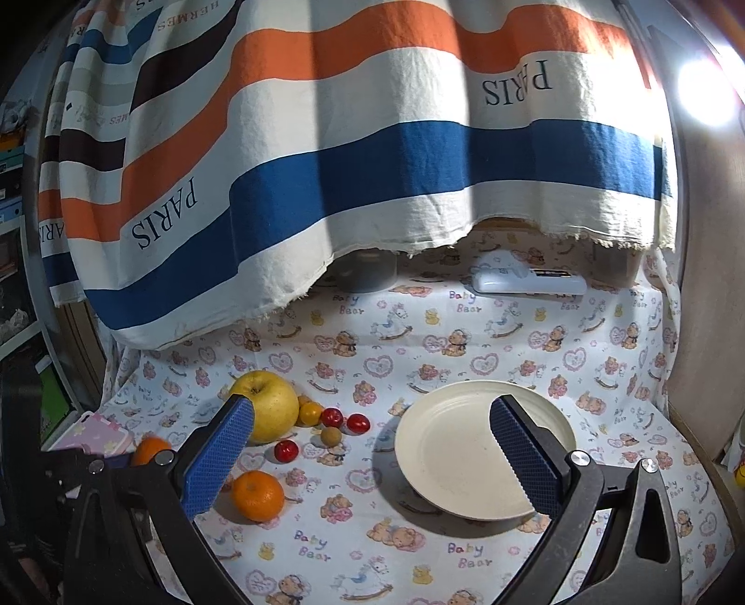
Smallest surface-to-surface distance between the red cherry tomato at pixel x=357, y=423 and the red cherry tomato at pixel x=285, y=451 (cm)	6.4 cm
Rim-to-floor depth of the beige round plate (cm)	2.0 cm
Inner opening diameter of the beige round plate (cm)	17.9 cm
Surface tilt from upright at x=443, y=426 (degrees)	85 deg
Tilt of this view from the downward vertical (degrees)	69 deg
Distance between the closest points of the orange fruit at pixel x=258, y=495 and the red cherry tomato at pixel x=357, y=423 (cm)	11.0 cm
